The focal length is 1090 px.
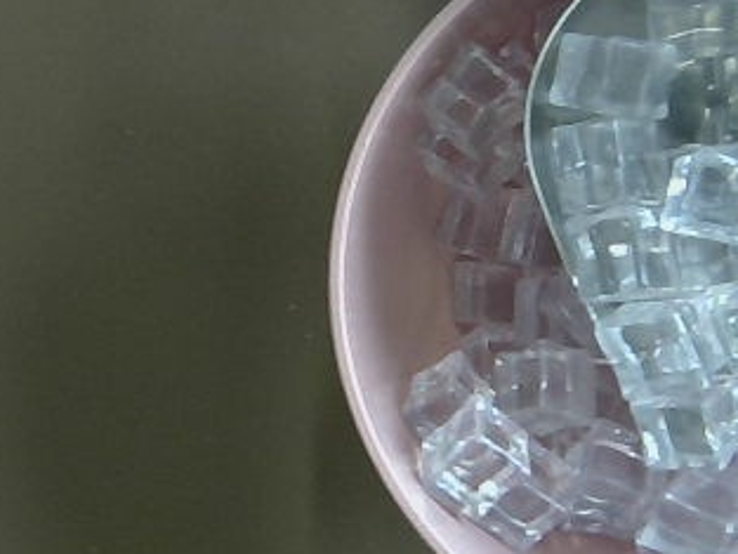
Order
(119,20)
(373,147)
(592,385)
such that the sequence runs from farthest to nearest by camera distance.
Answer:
(119,20) > (592,385) > (373,147)

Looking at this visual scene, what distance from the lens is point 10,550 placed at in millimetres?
366

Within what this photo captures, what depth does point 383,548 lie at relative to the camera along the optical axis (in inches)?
14.60

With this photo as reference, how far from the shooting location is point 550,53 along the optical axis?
275mm

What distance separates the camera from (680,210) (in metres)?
0.288

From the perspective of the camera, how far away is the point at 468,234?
345 millimetres

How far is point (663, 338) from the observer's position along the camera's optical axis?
0.290m

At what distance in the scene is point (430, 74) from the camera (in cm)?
29.7

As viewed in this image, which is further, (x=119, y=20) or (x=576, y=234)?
(x=119, y=20)

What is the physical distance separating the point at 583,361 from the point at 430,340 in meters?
0.052

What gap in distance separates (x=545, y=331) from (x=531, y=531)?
57 mm

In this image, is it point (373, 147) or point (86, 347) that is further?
point (86, 347)

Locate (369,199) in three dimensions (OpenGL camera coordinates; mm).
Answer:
(0, 21, -291)

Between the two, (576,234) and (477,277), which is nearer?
(576,234)

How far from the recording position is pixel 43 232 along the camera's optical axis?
0.370m

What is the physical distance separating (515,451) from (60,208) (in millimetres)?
175

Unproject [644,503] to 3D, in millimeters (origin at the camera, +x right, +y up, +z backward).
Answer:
(75, -62, -306)

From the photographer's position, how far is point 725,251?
28.9 centimetres

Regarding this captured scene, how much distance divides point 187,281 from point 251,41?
0.087 m

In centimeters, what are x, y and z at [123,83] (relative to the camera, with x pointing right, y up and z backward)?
(-8.5, 6.7, -37.3)

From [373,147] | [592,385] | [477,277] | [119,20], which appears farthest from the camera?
[119,20]

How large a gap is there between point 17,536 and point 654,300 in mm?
224

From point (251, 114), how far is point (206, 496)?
0.132 m
